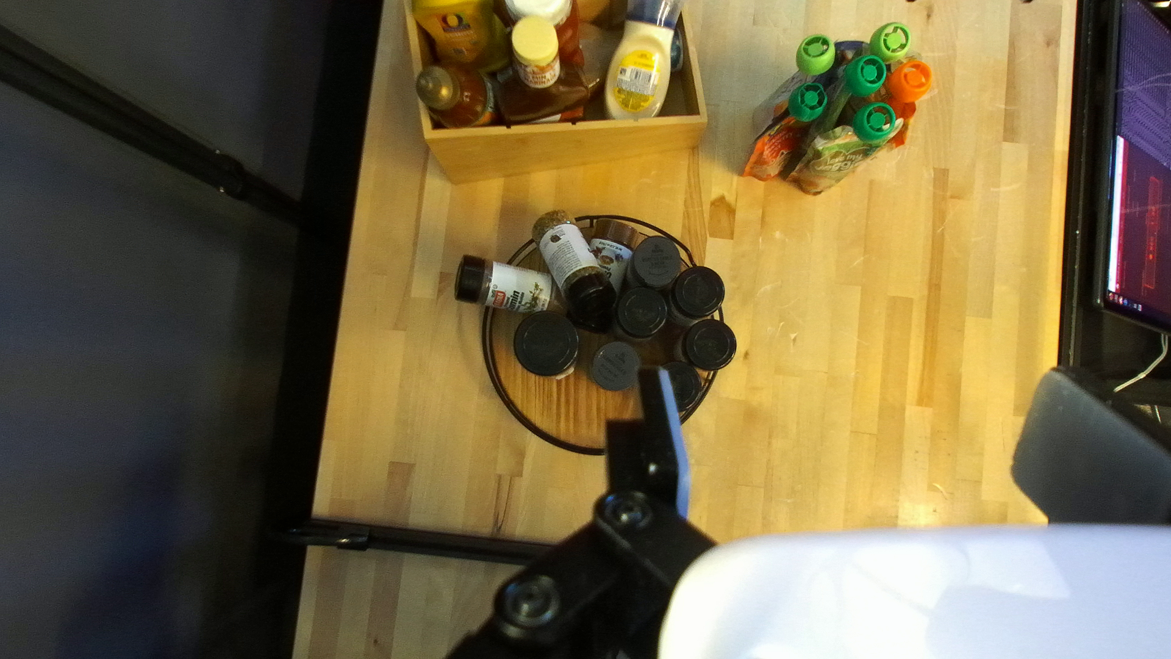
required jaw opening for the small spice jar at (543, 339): 5.4 centimeters
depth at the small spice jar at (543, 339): 53.1 centimeters
